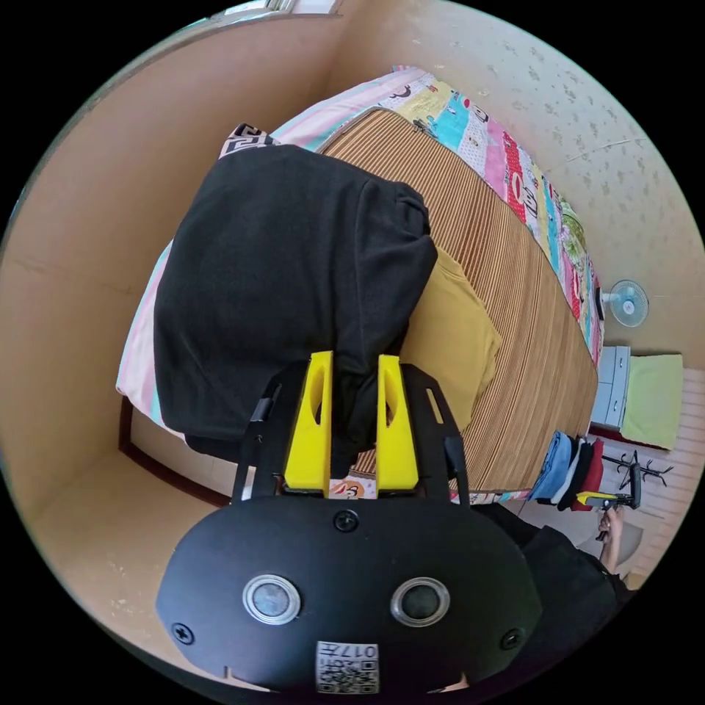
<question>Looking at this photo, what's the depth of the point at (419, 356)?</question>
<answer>About 0.318 metres.</answer>
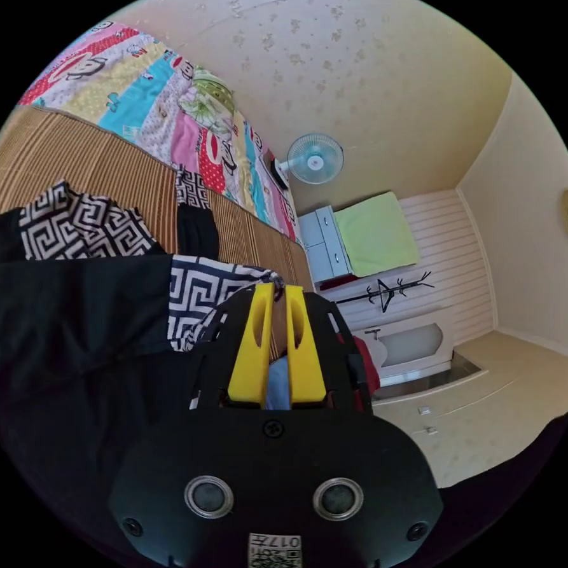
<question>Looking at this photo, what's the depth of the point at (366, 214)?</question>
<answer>About 2.079 metres.</answer>
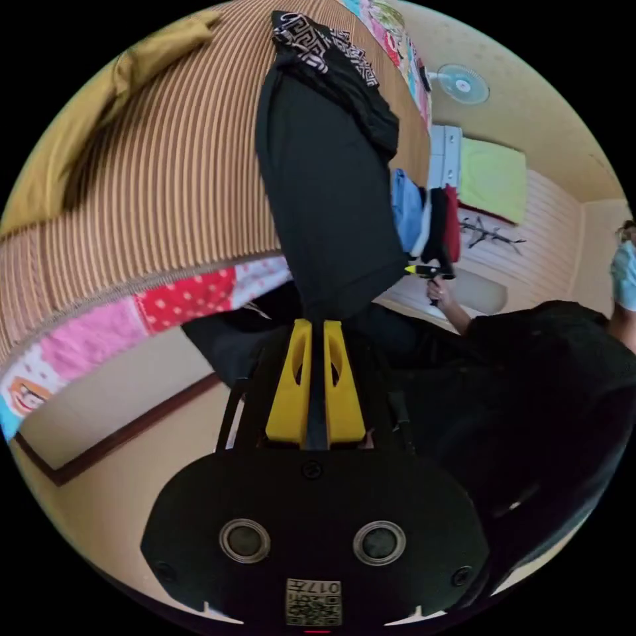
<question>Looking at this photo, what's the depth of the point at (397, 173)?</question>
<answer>About 0.508 metres.</answer>
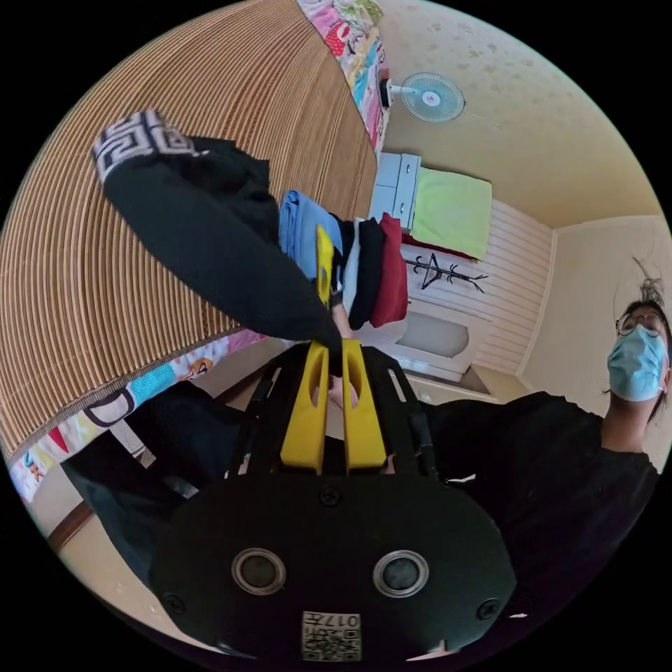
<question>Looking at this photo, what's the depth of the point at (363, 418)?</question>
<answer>About 0.076 metres.</answer>
